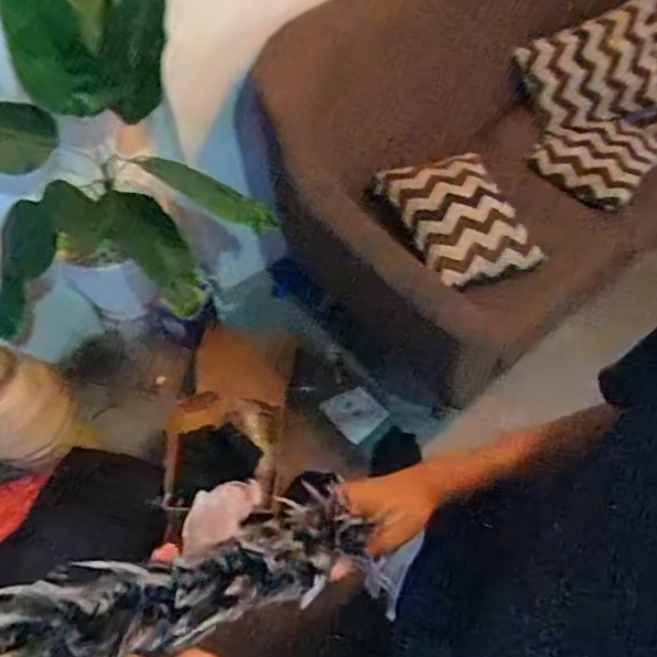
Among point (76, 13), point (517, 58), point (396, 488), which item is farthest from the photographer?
point (517, 58)

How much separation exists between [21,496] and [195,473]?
52.4 cm

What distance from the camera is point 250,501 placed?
1433mm

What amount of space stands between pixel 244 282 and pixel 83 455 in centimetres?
75.5

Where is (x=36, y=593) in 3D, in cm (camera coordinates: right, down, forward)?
(-14.8, 13.4, 31.3)

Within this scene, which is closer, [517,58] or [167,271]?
[167,271]

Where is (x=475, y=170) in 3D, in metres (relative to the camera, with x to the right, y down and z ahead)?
(0.354, -0.380, 1.482)

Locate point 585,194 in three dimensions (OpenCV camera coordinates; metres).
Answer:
(0.722, -0.375, 1.728)

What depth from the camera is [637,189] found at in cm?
176.7

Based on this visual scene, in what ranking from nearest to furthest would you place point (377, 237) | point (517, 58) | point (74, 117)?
point (74, 117)
point (377, 237)
point (517, 58)

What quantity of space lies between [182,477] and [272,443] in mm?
264

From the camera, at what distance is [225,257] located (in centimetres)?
190.2

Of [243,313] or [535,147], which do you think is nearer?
[535,147]

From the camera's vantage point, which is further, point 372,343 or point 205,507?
point 372,343

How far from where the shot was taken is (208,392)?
5.338 feet

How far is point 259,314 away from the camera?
2046 mm

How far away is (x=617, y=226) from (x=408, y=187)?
74.9cm

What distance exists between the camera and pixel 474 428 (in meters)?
1.89

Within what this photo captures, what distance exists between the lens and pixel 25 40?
1027mm

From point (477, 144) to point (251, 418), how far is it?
1007 millimetres

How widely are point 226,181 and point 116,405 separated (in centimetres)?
69.6

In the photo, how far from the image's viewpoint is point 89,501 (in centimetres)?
141.2

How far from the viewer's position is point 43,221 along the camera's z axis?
108.3 centimetres
